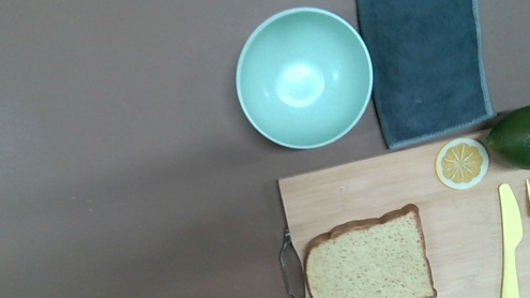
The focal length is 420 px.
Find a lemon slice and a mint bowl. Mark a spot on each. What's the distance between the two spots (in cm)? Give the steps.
Lemon slice: pixel (462, 165), depth ~ 46.2 cm
Mint bowl: pixel (304, 66), depth ~ 44.1 cm
Gap across the image ~ 20.6 cm
Depth gap = 46.2 - 44.1 = 2.1 cm
Total distance = sqrt(gap across the image**2 + depth gap**2) = sqrt(20.6**2 + 2.1**2) = 20.7 cm
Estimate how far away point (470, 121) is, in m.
0.46
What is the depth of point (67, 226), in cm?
49.4
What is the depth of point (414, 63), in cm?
44.8
